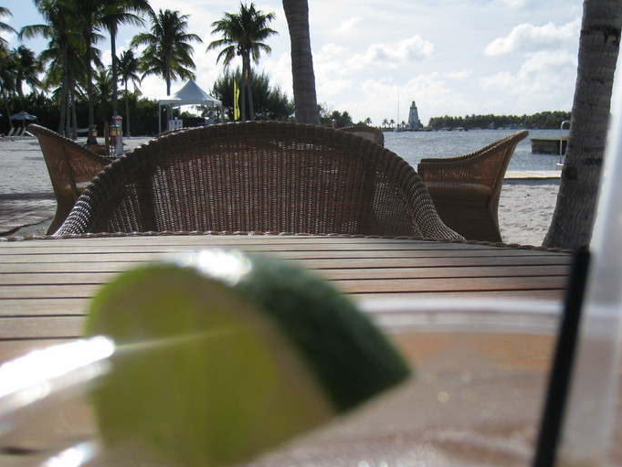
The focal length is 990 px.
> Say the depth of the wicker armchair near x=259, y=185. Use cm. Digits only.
172
